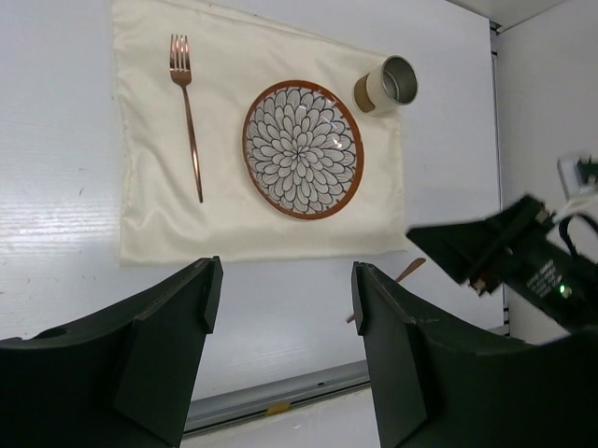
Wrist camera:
* **more distant: the point at (323, 373) or the point at (151, 217):** The point at (323, 373)
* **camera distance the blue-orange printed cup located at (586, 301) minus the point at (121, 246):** No blue-orange printed cup in this image
* **the point at (26, 285)/the point at (64, 419) farther from lens:** The point at (26, 285)
* **metal cup in frame:** Yep
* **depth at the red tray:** Red tray not found
